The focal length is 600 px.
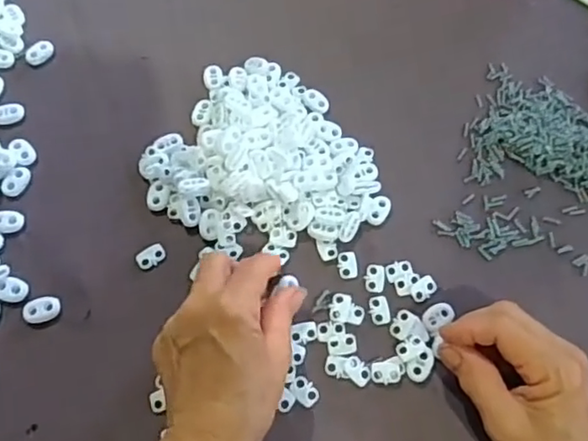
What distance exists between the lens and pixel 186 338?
1.109 ft

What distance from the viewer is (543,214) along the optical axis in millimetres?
432

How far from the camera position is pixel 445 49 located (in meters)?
0.489

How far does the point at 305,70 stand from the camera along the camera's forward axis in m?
0.480

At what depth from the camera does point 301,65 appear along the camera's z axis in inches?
18.93

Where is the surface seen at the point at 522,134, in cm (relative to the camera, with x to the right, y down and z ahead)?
(17.6, -6.7, 44.5)

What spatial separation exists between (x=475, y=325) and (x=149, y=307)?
0.210 metres

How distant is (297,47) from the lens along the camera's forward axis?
1.605 ft

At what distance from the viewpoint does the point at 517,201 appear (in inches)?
17.16

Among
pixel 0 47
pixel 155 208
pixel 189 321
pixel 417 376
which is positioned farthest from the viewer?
pixel 0 47

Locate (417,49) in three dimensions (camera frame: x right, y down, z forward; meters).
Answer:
(0.106, -0.146, 0.489)

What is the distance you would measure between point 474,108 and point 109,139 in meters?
0.285

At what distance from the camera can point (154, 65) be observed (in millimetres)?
477

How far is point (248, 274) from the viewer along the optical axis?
0.357 m

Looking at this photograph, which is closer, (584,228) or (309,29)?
(584,228)

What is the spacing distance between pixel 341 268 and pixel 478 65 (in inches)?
8.33

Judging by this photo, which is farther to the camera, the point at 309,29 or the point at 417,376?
the point at 309,29

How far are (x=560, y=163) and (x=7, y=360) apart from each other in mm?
405

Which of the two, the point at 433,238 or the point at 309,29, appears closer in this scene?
the point at 433,238

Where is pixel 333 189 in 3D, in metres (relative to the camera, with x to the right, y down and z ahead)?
(0.030, -0.024, 0.430)

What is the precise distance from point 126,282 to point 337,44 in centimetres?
25.3

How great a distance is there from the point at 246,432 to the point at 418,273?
162 millimetres

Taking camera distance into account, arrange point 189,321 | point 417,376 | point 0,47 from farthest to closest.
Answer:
point 0,47 → point 417,376 → point 189,321
